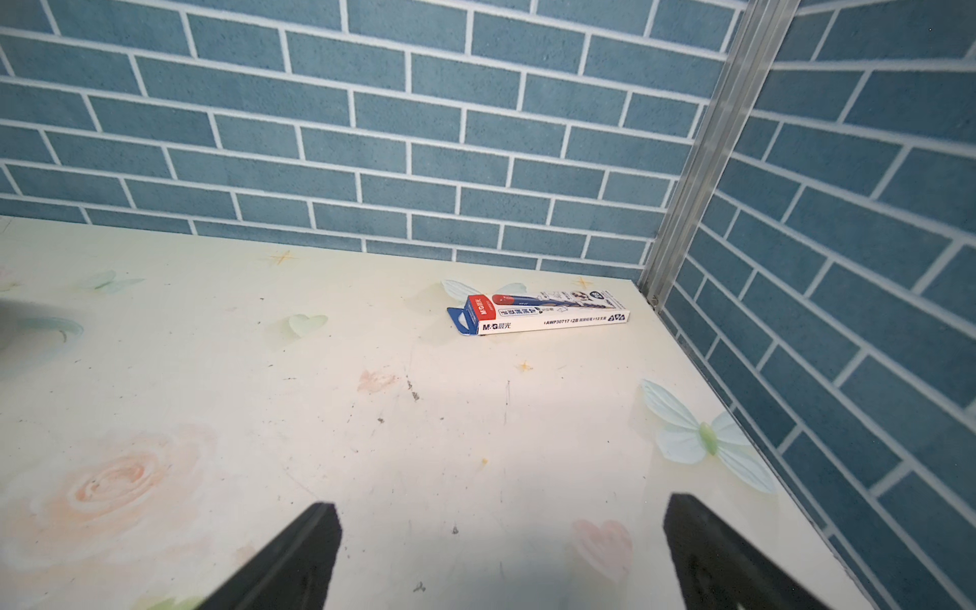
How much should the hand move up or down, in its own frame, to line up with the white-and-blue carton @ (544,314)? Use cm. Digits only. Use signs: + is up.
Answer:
-7.8
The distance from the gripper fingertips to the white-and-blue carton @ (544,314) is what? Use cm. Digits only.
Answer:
28.4
